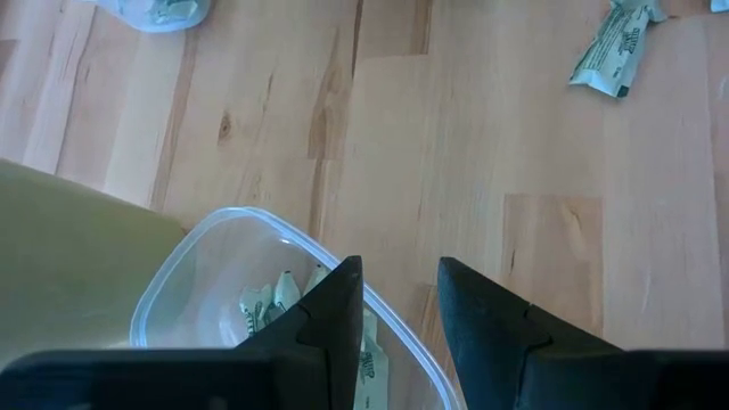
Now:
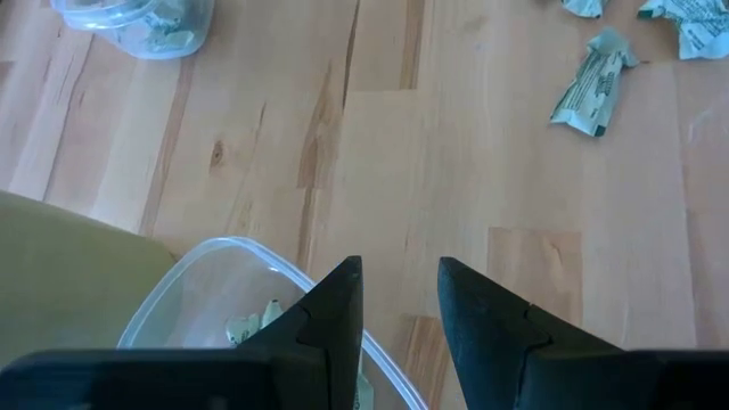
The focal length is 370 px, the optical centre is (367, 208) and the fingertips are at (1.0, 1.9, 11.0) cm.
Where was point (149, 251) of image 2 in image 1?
[160, 224]
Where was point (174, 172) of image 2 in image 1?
[183, 146]
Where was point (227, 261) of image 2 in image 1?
[239, 231]
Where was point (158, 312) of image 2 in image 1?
[171, 284]
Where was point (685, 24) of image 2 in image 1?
out of view
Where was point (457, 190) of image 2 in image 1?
[471, 157]
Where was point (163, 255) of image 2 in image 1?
[174, 229]
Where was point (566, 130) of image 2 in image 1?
[587, 92]
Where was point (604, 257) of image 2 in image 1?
[626, 224]
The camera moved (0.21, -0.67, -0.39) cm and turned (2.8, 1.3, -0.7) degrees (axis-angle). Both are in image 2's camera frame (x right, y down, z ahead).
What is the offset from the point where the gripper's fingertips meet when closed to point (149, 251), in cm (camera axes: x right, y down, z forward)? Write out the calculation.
Match in image 1: (160, 224)
Lens distortion: small
Without the rotation = (160, 224) rotated by (-2.8, -1.3, 0.7) degrees = (148, 240)
Parallax in y = 240 − 251 = -11 px
Pixels from centre = 240 − 208 = 32 px
Depth = (focal length × move down − pixels from centre × move ahead) ÷ parallax = (370 × (-0.67) − 32 × (-0.39)) ÷ (-11) = (-247.9 − (-12.48)) ÷ (-11) = -235.42 ÷ (-11) = 21.4 cm
Right of the camera = (x − centre x) × depth ÷ focal length = (149 − 367) × 21.4 ÷ 370 = -12.6 cm
Down from the camera = (y − centre y) × depth ÷ focal length = (251 − 208) × 21.4 ÷ 370 = 2.5 cm
Offset = (right, down, depth) − fingertips = (-12.6, 2.5, 21.4) − (1.0, 1.9, 11.0) = (-13.6, 0.6, 10.4) cm
If I closed now, would that point be between the fingertips? no
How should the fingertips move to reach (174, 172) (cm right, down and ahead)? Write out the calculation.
Match in image 1: (183, 146)
Lens distortion: small, but the point shifts too little to triangulate reliably
Estimated depth ≈ 24.6 cm
Right of the camera = (x − centre x) × depth ÷ focal length = (174 − 367) × 24.6 ÷ 370 = -12.8 cm
Down from the camera = (y − centre y) × depth ÷ focal length = (172 − 208) × 24.6 ÷ 370 = -2.4 cm
Offset = (right, down, depth) − fingertips = (-12.8, -2.4, 24.6) − (1.0, 1.9, 11.0) = (-13.8, -4.3, 13.6) cm
If I closed now, would that point be between the fingertips? no
